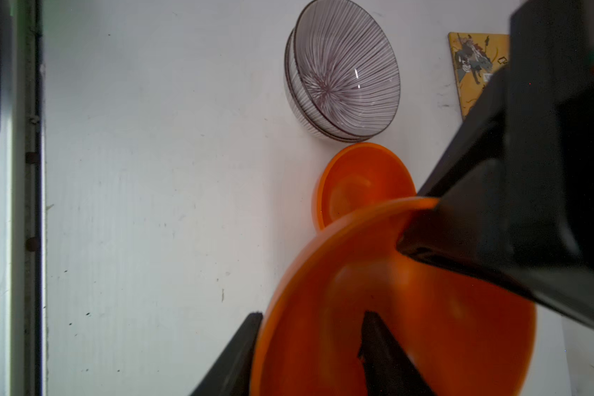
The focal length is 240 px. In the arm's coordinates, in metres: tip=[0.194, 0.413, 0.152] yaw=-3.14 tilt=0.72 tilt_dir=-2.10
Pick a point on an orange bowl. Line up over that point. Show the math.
Orange bowl: pixel (364, 177)
Where the gripper would land: (249, 267)
Offset right in the picture ≈ 0.107 m
Offset up in the picture ≈ 0.084 m
Picture right, in the arm's axes = (cos(yaw), sin(yaw)) = (cos(-3.14), sin(-3.14)) = (-1.000, -0.002)
Picture up, in the arm's axes = (-sin(yaw), cos(yaw)) = (0.002, -1.000)
Move = offset right × picture right + offset up × picture up = 0.107 × (-1.000, -0.002) + 0.084 × (0.002, -1.000) = (-0.107, -0.084) m
Target = tip + move = (0.194, 0.413) + (-0.107, -0.084) = (0.087, 0.329) m
Distance to move = √((-0.107)² + (-0.084)²) = 0.136 m
Lined up to begin with (within 0.02 m)? 0.136 ≥ 0.02, so no
